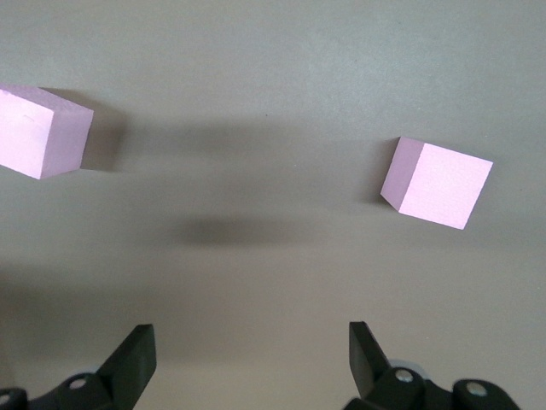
Would you say the pink block at (x=432, y=184) is wider than 3.4 centimeters? Write 1 for yes and 0 for no.
=> 1
Compute the depth of the pink block at (x=432, y=184) in camera coordinates. Answer in cm. No need to be exact.
=> 26
